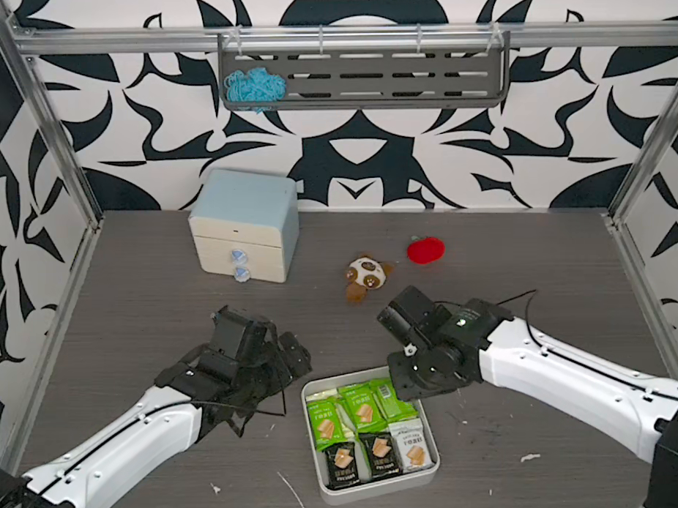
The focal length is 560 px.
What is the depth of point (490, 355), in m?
0.568
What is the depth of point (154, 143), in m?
1.128
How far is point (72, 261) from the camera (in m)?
1.202
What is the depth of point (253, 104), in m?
0.925
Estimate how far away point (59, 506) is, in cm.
43.4
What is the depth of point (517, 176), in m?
1.196
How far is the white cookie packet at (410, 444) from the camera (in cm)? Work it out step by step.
Physical span ≈ 8.2 cm
Opposite edges: (404, 418), (416, 471)
Span in the image = sqrt((416 - 404)^2 + (471 - 418)^2) = 54 px
Depth = focal length * physical span / span in the image = 560 * 8.2 / 54 = 85.0 cm
